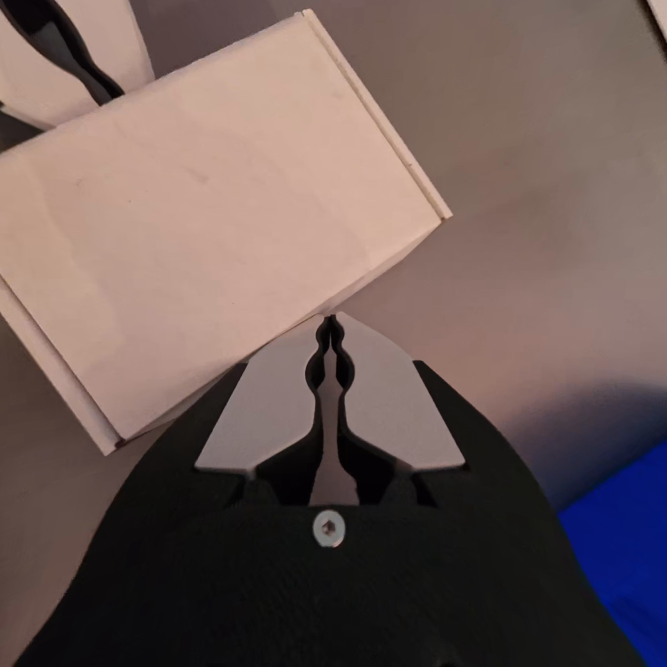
Who is nearer to the camera, point (415, 301) or point (230, 194)?
point (230, 194)
Quick check: how far is point (65, 610) from point (185, 315)? Roughly is fine.
7 centimetres
Looking at this photo, what's the depth of point (185, 315)? Roughly is fine.
10 centimetres
